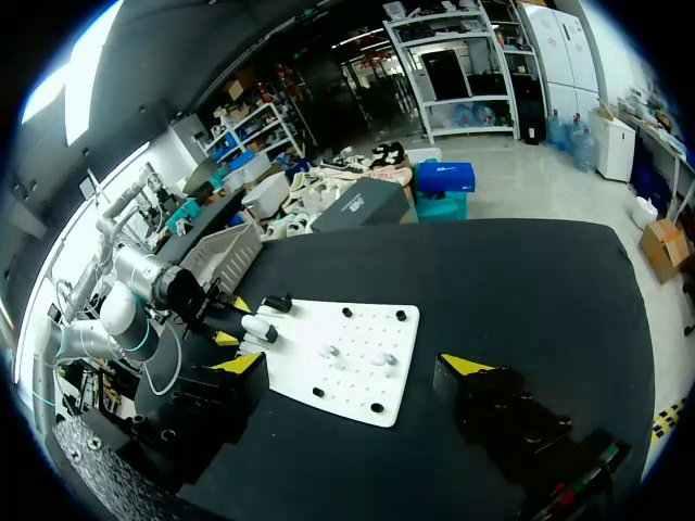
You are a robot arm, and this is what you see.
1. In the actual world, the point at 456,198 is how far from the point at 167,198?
~181 cm.
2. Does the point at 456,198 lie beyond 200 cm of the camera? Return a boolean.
False
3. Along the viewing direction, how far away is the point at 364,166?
~115 cm.
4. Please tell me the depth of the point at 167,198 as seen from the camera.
~110 cm.
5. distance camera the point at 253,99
~256 cm.
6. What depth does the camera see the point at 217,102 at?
~295 cm.
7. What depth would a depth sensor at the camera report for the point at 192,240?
~115 cm.
